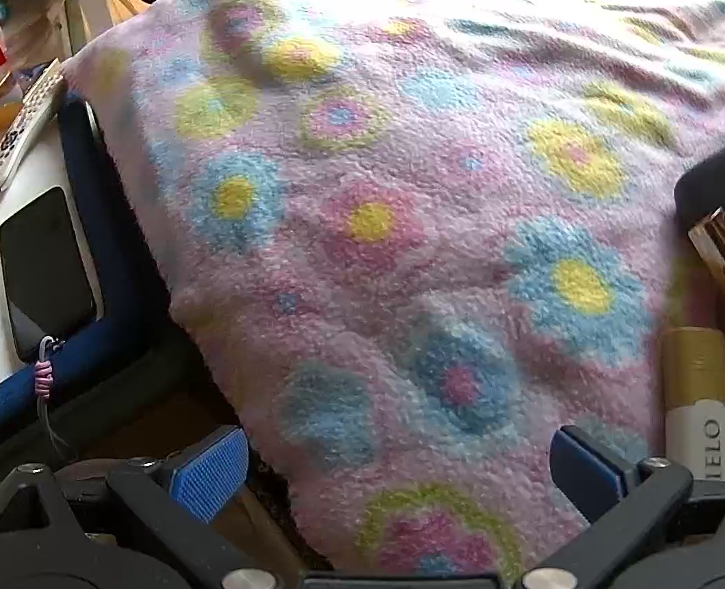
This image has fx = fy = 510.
<question>Give the 3D distance separating the flowered fleece blanket located at (398,196) and the cream tube located at (699,395). Use cm. No need to be exact. Write numbers in words.</question>
<answer>Sixteen centimetres</answer>
<question>I'm checking: the cream tube located at (699,395) further than 30 centimetres from the camera? Reply YES or NO.</question>
<answer>NO</answer>
<question>How far is point (677,378) away from point (401,425) (cm)? No need to be exact. Write numbers in words.</question>
<answer>Eleven centimetres</answer>
<question>How far away does the flowered fleece blanket located at (398,196) sit from the point where this was shot (cm)? No need to be exact. Write numbers in words.</question>
<answer>Twenty-four centimetres</answer>
<question>I'd like to know which is nearer the camera: point (459,437) or point (74,391).</question>
<answer>Point (459,437)</answer>
<question>Depth of point (401,425) from the viewer (cm)? No need to be exact. Write numbers in words.</question>
<answer>Twenty centimetres</answer>
<question>farther from camera: point (677,378) or point (47,313)?</question>
<answer>Point (47,313)</answer>
<question>Guess how far point (469,97) is from the lens. Use cm. No need to be exact. Write numbers in words.</question>
<answer>Twenty-eight centimetres</answer>
